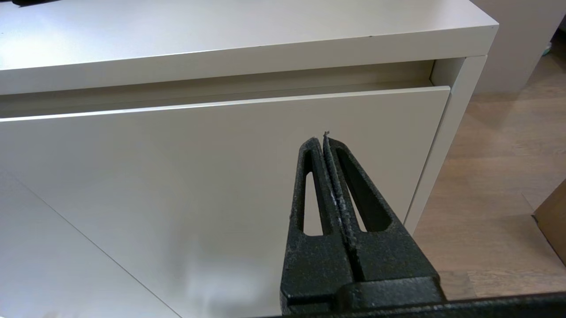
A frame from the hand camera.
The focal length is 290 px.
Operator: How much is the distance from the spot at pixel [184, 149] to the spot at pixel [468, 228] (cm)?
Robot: 99.6 cm
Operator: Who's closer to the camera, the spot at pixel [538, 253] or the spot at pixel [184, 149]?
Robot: the spot at pixel [184, 149]
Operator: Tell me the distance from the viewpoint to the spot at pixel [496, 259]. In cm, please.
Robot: 86.6 cm
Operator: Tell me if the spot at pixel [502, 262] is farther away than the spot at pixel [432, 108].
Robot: yes
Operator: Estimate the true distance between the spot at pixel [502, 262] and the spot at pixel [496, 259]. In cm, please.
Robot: 1.5 cm
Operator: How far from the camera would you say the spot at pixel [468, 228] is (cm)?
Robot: 93.2 cm
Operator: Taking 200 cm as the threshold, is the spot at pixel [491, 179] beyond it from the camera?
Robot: no
